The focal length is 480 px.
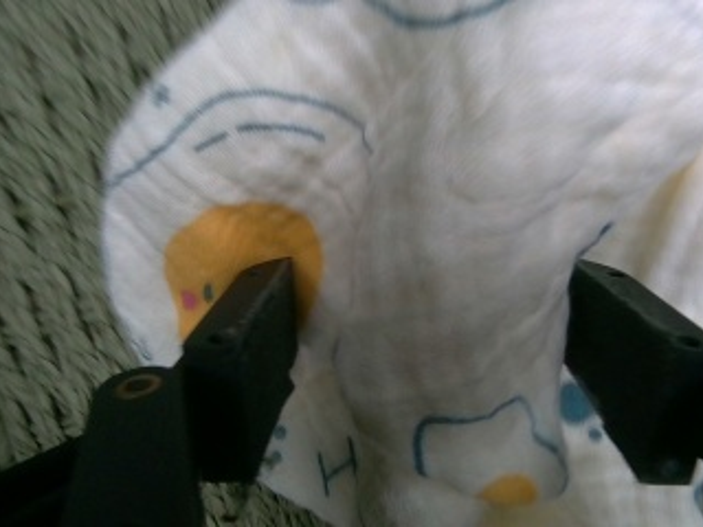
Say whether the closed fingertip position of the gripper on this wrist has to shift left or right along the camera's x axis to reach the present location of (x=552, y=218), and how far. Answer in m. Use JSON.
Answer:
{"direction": "right", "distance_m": 0.017}

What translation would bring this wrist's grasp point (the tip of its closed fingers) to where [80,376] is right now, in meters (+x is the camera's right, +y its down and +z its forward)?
(-0.086, 0.022, 0.011)

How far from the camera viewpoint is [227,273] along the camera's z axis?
95 mm

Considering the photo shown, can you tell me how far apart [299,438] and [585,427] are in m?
0.06

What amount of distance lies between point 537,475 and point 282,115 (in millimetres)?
84

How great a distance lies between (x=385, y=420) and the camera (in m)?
0.09

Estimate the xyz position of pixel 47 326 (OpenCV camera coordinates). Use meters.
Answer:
(-0.074, 0.015, 0.121)

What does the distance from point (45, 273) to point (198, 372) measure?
0.07 metres

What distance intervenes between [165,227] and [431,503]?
75mm

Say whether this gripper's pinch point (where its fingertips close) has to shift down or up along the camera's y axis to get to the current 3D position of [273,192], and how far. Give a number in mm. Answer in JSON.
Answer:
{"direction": "up", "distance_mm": 20}

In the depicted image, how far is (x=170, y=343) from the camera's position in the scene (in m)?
0.10

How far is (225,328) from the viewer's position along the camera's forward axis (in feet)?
0.24

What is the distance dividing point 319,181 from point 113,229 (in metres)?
0.04

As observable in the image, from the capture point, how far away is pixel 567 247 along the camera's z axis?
0.09 m

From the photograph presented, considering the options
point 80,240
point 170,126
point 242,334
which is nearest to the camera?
point 242,334

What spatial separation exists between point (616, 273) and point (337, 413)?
61 millimetres

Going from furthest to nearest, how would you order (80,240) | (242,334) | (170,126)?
(80,240) > (170,126) > (242,334)

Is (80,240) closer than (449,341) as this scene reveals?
No

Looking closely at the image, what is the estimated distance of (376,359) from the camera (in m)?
0.09

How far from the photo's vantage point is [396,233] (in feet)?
0.28

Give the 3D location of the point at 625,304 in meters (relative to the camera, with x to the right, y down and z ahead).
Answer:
(0.045, 0.007, 0.075)

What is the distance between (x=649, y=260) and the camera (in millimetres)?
91

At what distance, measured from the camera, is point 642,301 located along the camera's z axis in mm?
75

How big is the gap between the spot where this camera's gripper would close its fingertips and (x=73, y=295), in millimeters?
86

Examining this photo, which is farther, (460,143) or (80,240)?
(80,240)

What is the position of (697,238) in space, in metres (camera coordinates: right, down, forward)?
(0.067, -0.005, 0.087)
